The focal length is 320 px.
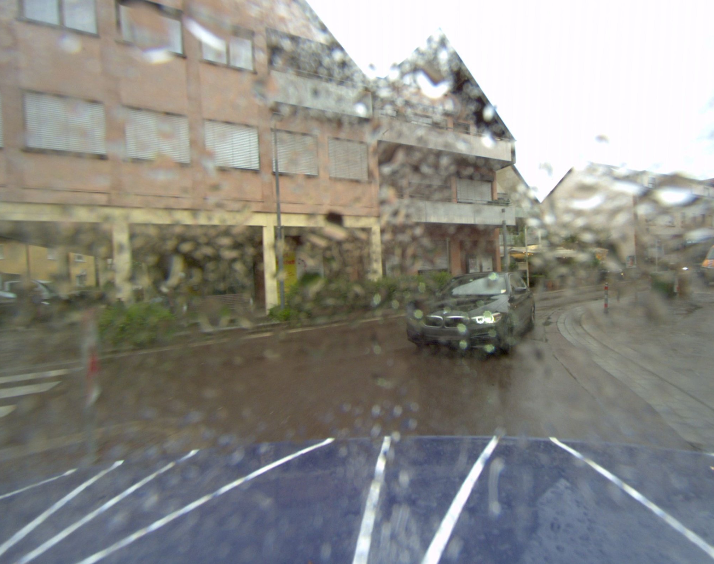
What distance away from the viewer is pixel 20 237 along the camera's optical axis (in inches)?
436

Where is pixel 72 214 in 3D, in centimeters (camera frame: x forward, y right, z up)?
(939, -750, 181)

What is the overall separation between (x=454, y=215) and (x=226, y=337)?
11.5 meters

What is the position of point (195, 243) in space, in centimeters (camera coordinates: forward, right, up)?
(1479, -692, 168)

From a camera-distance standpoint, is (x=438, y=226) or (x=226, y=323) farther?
(x=438, y=226)

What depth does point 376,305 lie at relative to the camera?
11327 millimetres

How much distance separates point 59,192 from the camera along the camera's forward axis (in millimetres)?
9266

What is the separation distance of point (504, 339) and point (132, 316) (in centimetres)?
836

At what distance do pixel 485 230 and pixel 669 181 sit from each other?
75.4 ft

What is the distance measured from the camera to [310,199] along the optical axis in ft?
38.1

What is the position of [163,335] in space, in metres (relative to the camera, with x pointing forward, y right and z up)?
(8.22, -4.54, -1.26)

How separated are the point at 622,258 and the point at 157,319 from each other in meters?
32.6

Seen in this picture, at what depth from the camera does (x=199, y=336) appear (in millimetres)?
8837

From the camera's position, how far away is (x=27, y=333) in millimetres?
10804

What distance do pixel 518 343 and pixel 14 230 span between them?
13.6m

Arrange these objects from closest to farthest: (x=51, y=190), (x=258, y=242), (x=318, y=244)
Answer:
(x=51, y=190) < (x=258, y=242) < (x=318, y=244)

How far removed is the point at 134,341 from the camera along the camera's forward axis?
7904 millimetres

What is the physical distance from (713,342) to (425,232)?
1185cm

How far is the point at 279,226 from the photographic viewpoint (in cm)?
1109

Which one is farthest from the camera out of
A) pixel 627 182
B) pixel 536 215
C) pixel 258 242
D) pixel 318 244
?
pixel 536 215

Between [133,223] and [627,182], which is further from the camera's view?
[627,182]

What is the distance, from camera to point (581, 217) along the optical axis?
28.5 m

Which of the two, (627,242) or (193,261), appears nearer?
(193,261)
